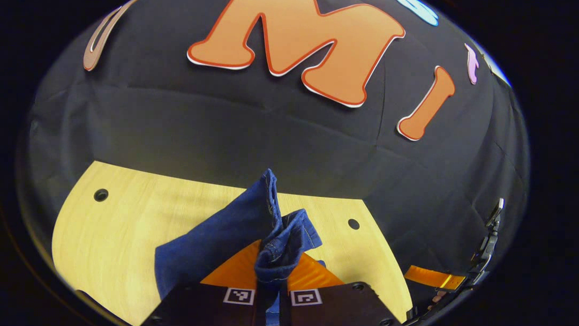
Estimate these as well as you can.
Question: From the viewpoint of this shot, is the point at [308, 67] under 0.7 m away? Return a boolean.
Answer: True

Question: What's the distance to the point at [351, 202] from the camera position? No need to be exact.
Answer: 0.75 m, roughly.

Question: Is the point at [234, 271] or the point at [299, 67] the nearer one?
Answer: The point at [234, 271] is the nearer one.

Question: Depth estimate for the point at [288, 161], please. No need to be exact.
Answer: That's 0.48 m.

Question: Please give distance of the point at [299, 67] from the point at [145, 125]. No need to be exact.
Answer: Around 0.37 m.

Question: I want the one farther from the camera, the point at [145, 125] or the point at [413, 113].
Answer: It would be the point at [413, 113].

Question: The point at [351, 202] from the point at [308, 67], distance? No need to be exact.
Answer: Straight line: 0.67 m.

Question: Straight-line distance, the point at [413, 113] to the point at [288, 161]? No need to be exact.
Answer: 0.42 m

